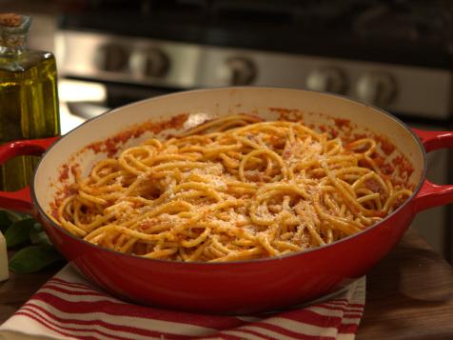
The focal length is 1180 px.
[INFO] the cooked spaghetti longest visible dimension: 27.6 cm.
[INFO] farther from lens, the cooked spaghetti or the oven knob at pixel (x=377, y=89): The oven knob.
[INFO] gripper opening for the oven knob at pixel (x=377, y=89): 5.3 cm.
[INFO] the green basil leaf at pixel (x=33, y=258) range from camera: 88.6 cm.
